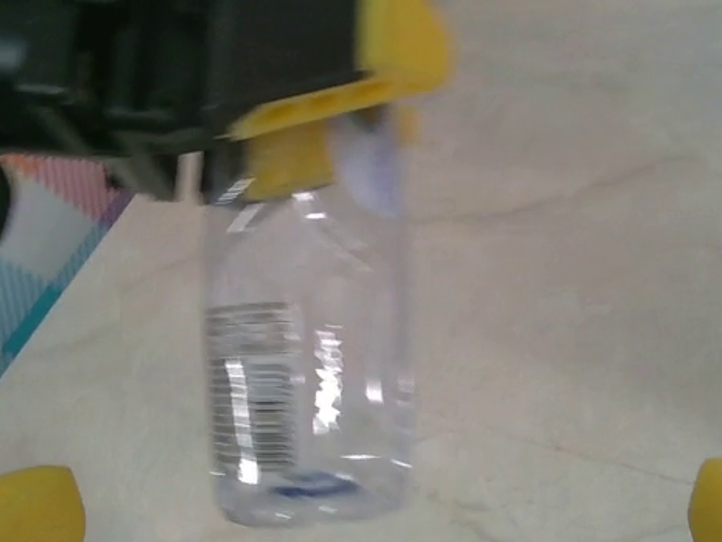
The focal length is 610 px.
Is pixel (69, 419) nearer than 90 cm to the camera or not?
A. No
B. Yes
B. Yes
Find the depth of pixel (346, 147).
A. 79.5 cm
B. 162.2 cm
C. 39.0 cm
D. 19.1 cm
D. 19.1 cm
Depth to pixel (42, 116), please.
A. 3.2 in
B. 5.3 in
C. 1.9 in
B. 5.3 in
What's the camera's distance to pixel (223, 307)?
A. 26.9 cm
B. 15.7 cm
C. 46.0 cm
B. 15.7 cm
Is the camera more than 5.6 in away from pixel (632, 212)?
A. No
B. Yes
B. Yes
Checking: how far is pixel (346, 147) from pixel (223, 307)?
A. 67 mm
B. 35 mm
A. 67 mm
